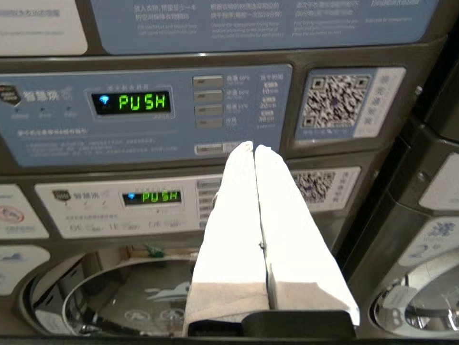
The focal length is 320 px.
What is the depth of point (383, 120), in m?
0.35
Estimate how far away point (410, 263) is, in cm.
59.5
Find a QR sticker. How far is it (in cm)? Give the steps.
Position in the image: (338, 91)
Edge pixels: (306, 101), (363, 101)
Size in the image = 363 - 306 = 57 px
Real size ~ 6.2 cm
Depth = focal length * real size / size in the image = 320 * 6.2 / 57 = 34.8 cm
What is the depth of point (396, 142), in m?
0.48
